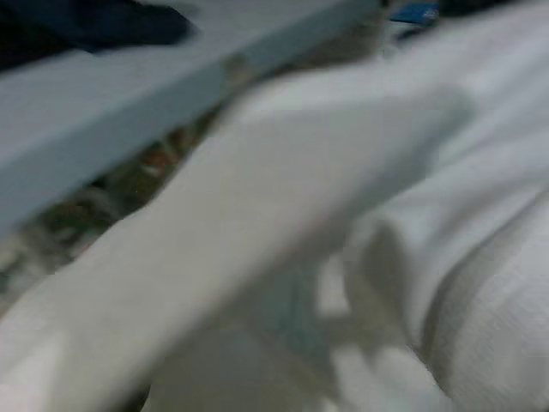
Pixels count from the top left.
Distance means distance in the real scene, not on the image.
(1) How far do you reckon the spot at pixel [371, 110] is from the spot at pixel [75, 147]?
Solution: Estimated: 23.3 centimeters.
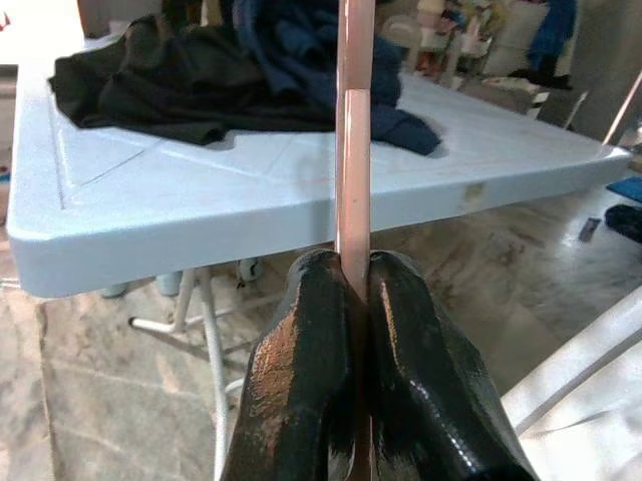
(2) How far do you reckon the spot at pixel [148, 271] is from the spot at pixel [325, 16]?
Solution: Estimated: 38.1 centimeters.
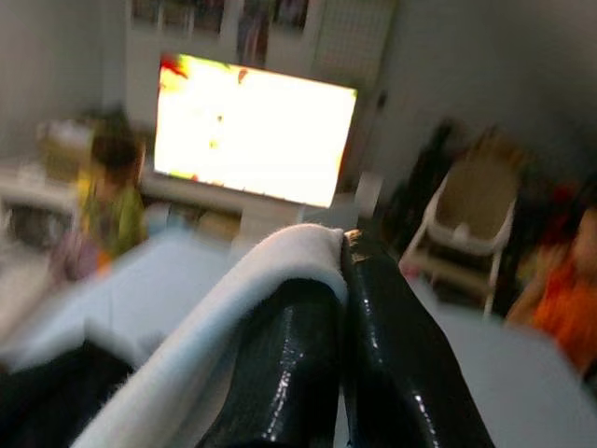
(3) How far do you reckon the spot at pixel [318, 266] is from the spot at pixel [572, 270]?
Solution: Estimated: 107.5 centimeters.
